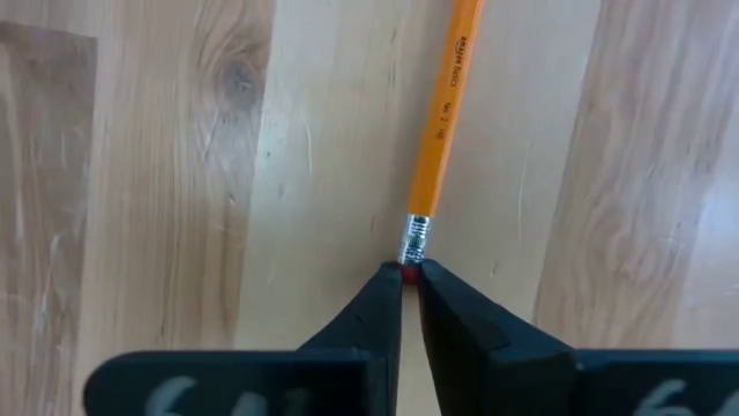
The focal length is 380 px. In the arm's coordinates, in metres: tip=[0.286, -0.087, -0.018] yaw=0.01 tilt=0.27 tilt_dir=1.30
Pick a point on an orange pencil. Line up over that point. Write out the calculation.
Orange pencil: pixel (455, 50)
Where the gripper would land: (407, 277)
Offset right in the picture ≈ 0.010 m
Offset up in the picture ≈ 0.061 m
Picture right, in the arm's axes = (cos(yaw), sin(yaw)) = (cos(0.01), sin(0.01)) = (1.000, 0.010)
Picture up, in the arm's axes = (-sin(yaw), cos(yaw)) = (-0.010, 1.000)
Move = offset right * picture right + offset up * picture up = 0.010 * (1.000, 0.010) + 0.061 * (-0.010, 1.000) = (0.009, 0.061) m
New position = tip + move = (0.286, -0.087) + (0.009, 0.061) = (0.295, -0.026) m
Length of the move = sqrt(0.009^2 + 0.061^2) = 0.062 m
Lined up already (within 0.02 m)? 0.062 >= 0.02, so no
